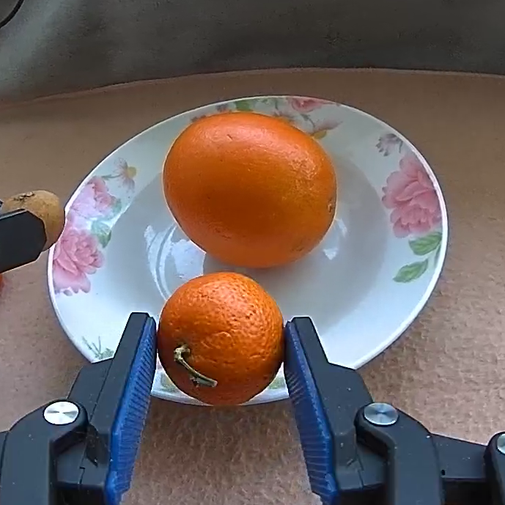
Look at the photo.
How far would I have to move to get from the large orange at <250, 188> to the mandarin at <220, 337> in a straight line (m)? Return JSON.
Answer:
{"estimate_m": 0.074}
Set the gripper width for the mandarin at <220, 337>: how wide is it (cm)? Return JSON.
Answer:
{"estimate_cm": 3.2}
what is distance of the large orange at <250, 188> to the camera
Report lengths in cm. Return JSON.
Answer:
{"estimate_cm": 16.7}
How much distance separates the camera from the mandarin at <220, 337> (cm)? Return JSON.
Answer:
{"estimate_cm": 10.5}
